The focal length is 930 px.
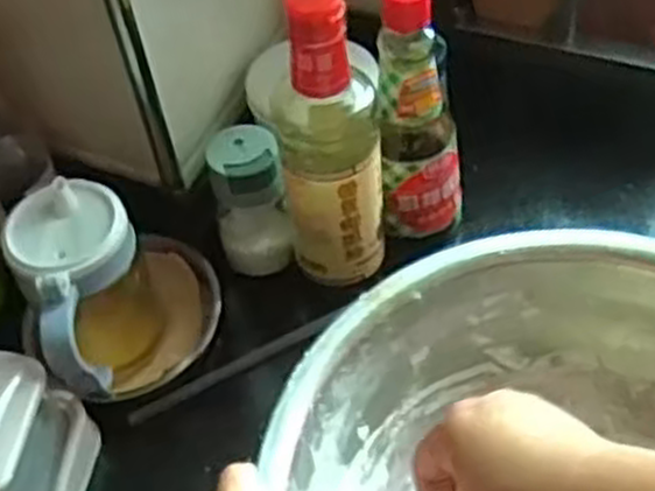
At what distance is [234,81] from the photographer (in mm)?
684

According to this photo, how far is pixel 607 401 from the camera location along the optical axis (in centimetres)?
60.9

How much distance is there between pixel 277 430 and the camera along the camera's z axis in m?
0.511

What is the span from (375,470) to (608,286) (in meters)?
0.186

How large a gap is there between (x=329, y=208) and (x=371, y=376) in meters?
0.111

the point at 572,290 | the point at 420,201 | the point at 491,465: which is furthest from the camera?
the point at 420,201

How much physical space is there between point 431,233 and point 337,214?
0.109 m

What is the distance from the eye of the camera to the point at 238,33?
67.4cm

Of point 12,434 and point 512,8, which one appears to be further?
point 512,8

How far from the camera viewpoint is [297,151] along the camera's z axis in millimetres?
567

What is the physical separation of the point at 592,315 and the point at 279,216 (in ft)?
0.738

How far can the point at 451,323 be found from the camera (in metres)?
0.593

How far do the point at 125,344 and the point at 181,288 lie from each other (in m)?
0.059

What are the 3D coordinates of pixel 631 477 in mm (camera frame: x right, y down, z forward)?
(124, 94, 380)

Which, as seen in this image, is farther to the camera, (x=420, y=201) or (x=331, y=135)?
(x=420, y=201)

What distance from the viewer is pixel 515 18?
77.1 cm

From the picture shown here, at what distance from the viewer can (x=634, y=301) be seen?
58.1 centimetres

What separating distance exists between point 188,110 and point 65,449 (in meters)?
0.244

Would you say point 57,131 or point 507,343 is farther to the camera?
point 57,131

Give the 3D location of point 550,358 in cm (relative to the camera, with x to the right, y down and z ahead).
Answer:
(14.7, 7.4, 61.2)

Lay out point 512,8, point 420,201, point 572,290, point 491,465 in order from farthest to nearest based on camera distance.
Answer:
point 512,8
point 420,201
point 572,290
point 491,465

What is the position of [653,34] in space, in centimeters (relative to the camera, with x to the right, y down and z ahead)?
(25.8, -16.7, 72.9)

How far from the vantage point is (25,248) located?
1.861 ft
